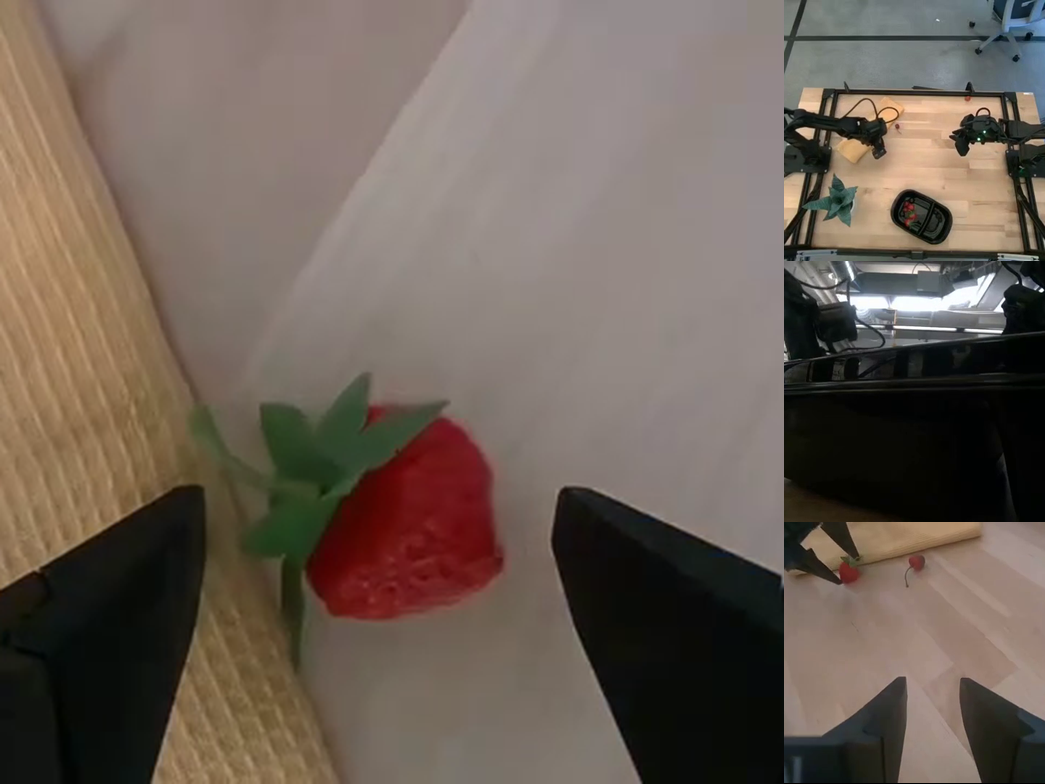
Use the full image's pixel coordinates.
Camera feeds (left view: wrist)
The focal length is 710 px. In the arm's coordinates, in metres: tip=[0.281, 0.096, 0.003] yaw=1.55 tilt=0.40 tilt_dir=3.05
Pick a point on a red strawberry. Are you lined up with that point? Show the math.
Red strawberry: at (408, 524)
Where the gripper would land: (364, 522)
Offset right in the image ~ 0.007 m
Offset up in the image ~ 0.000 m
Image right, in the arm's axes = (cos(yaw), sin(yaw)) = (cos(1.55), sin(1.55)) = (0.021, 1.000)
Image up, in the arm's axes = (-sin(yaw), cos(yaw)) = (-1.000, 0.021)
Move = offset right * image right + offset up * image up = 0.007 * (0.021, 1.000) + 0.000 * (-1.000, 0.021) = (0.000, 0.007) m
Target = tip + move = (0.281, 0.096) + (0.000, 0.007) = (0.281, 0.103) m
Length of the move = sqrt(0.000**2 + 0.007**2) = 0.007 m
Lined up (within 0.02 m)? 0.007 < 0.02, so yes
